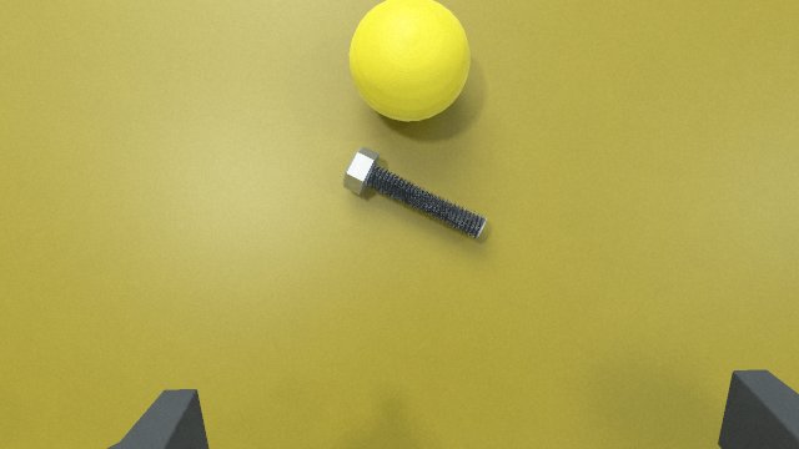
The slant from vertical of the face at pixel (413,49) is 78°.
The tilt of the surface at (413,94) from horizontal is 52°.
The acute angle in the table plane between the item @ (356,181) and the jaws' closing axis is 28°.
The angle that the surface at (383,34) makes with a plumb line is 66°.
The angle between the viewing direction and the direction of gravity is 5°.
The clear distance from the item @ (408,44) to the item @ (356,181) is 15mm.
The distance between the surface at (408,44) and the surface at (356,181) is 54mm.
